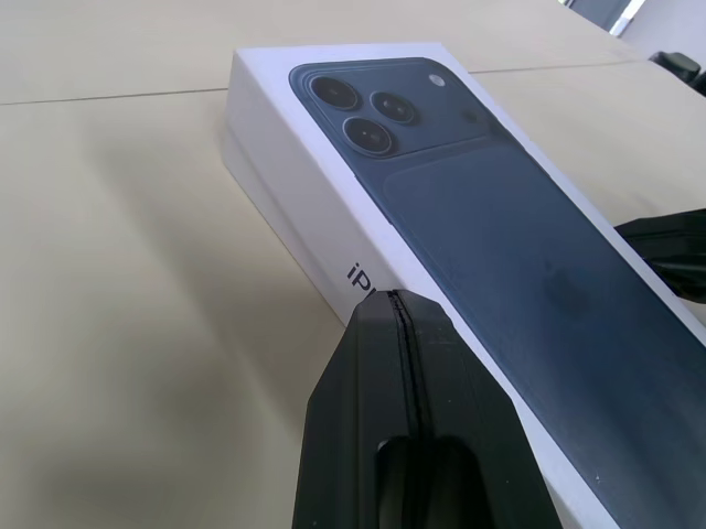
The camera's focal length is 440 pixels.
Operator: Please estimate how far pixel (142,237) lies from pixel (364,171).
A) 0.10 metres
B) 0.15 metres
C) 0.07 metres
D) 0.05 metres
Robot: C
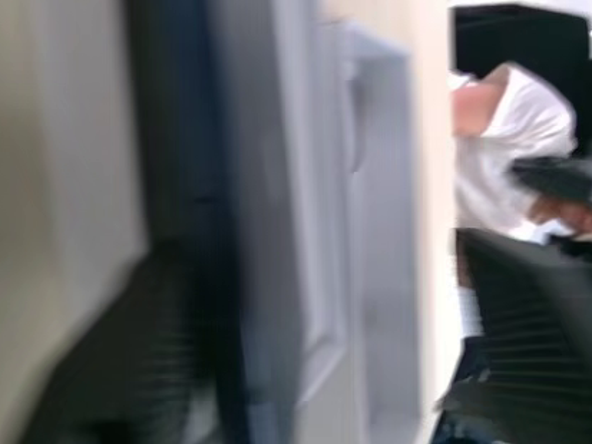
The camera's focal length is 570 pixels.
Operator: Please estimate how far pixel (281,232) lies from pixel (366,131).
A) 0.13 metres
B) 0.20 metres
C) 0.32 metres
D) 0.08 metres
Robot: B
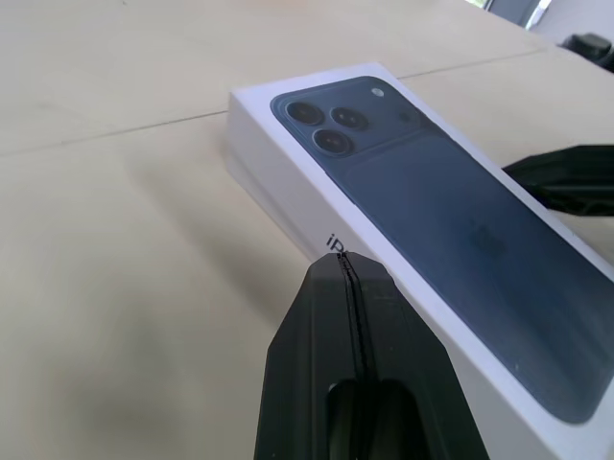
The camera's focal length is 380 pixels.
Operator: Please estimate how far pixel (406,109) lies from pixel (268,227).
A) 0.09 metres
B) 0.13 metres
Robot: A
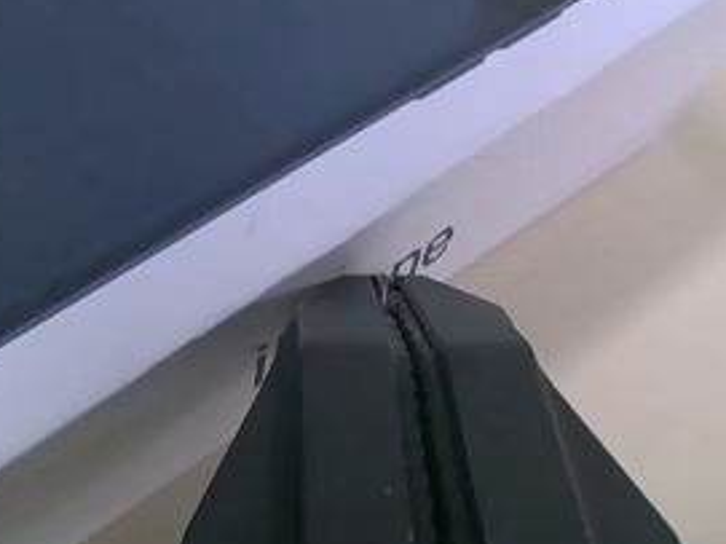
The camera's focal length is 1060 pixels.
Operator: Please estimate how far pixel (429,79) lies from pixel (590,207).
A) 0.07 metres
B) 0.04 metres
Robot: A
